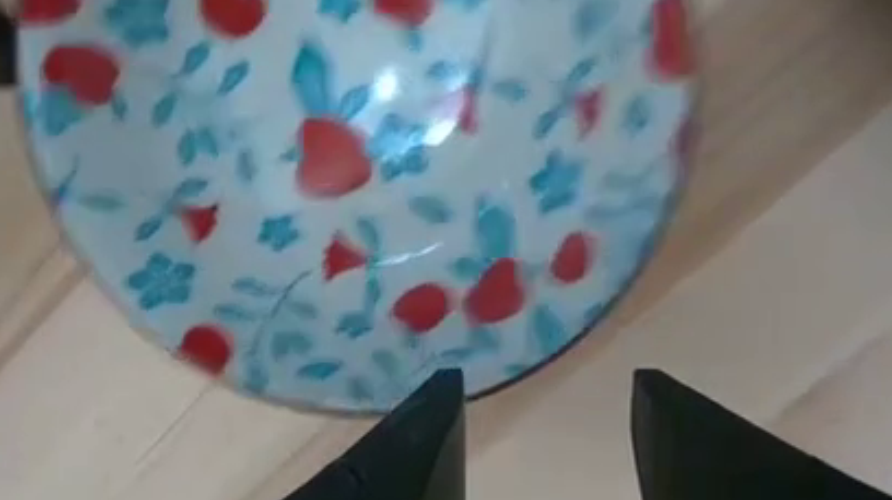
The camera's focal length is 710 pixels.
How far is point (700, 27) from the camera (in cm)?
16.5
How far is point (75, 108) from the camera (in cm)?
13.4
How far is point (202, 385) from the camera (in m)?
0.206
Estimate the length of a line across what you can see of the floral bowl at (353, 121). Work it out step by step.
Real span ~ 11.9 cm
Edges: (29, 144), (685, 144)
Apparent span = 685 - 29 = 656 px
